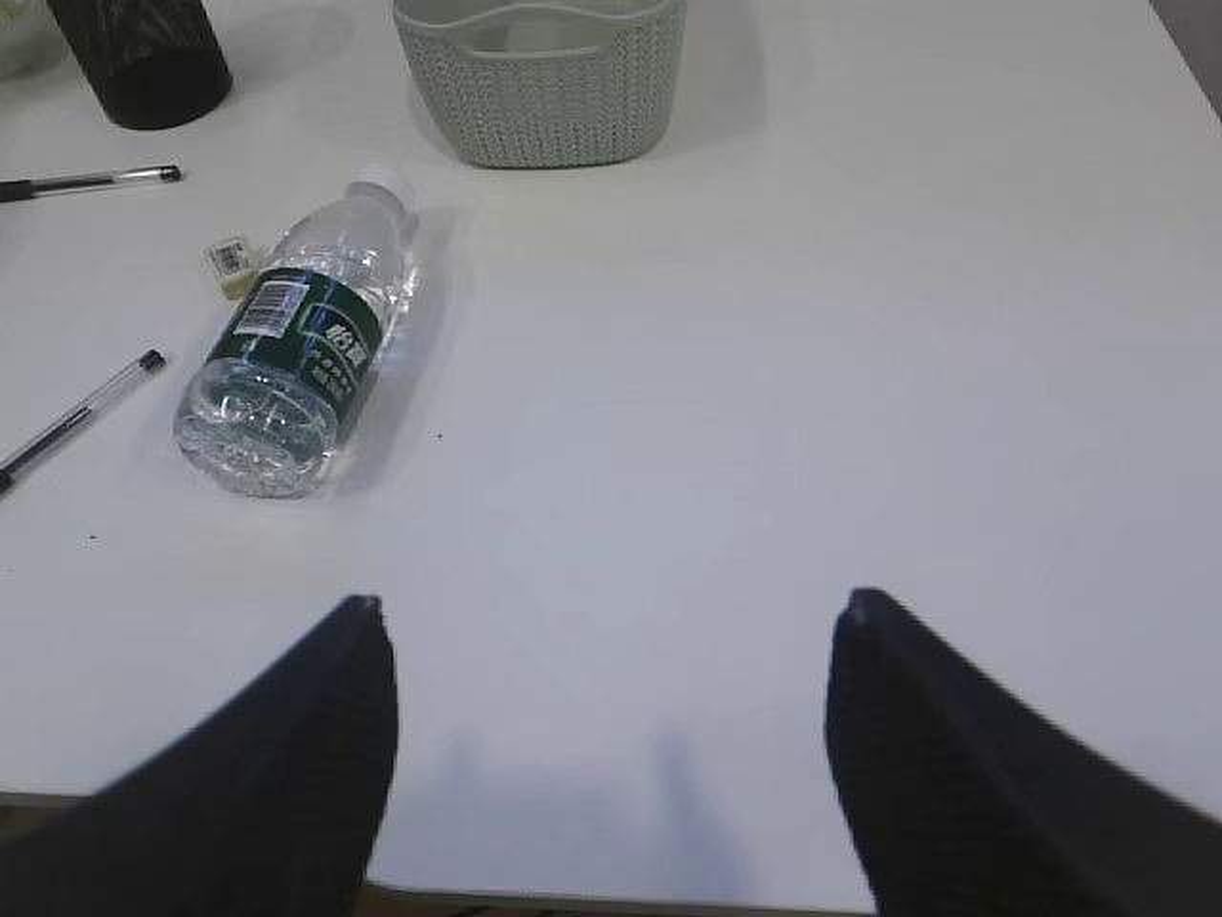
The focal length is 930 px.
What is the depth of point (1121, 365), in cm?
41.8
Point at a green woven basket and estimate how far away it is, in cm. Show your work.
Location: (539, 86)
Edges: (415, 85), (674, 85)
Apparent size = 674 - 415 = 259 px
Real size ≈ 13.7 cm
Depth = focal length * real size / apparent size = 930 * 13.7 / 259 = 49.2 cm
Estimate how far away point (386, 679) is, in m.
0.11
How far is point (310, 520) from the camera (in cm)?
39.4
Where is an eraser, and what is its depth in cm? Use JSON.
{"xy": [231, 260], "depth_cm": 48.1}
